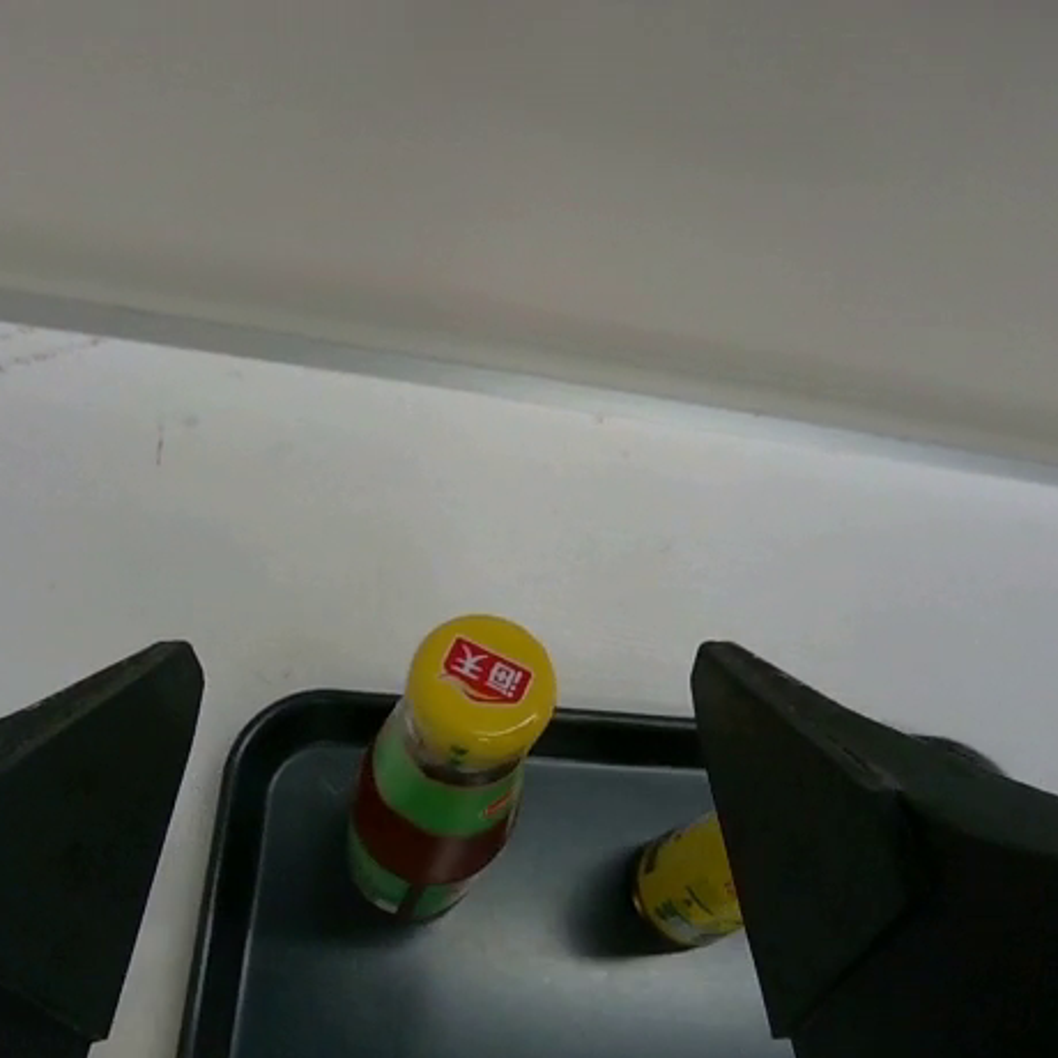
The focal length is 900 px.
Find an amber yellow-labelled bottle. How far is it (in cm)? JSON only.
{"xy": [693, 879], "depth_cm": 30.7}
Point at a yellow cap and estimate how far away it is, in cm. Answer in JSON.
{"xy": [484, 686], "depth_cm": 19.7}
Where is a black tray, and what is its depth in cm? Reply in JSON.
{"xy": [511, 1013], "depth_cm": 33.9}
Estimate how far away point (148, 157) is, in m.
0.423
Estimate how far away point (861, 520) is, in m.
0.482
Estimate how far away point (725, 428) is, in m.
0.504
